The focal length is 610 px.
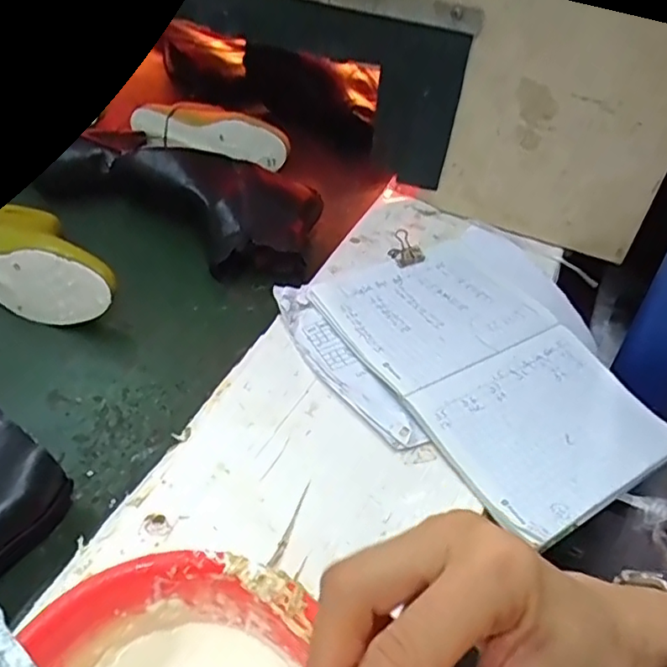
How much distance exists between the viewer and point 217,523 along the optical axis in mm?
444

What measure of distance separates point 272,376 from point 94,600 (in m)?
0.247

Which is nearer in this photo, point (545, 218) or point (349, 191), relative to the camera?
point (545, 218)

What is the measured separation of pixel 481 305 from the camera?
630 millimetres

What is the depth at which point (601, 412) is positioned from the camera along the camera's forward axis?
1.815 ft

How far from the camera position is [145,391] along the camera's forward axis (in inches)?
22.46

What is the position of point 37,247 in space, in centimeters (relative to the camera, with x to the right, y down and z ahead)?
(-28.7, -8.4, 59.5)

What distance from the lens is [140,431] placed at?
1.751 ft

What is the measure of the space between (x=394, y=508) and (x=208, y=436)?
0.157 meters

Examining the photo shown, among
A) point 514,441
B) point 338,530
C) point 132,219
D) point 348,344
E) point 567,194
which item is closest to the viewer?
point 338,530

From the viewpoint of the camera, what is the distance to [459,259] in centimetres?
68.2

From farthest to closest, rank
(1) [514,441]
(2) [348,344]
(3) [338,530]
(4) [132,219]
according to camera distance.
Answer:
(4) [132,219] → (2) [348,344] → (1) [514,441] → (3) [338,530]

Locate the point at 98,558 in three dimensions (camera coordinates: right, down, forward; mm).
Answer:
(-161, 154, 420)

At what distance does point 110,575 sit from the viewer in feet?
1.124

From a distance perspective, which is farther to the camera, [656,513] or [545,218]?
[545,218]

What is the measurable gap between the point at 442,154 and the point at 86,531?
0.538 metres

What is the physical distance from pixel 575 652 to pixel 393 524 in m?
0.254

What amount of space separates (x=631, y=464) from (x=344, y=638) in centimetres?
39.5

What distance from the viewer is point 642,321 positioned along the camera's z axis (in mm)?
751

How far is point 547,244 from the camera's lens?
2.379 ft

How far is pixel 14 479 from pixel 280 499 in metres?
0.190

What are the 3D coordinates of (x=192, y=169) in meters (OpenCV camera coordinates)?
(-0.169, -0.197, 0.735)
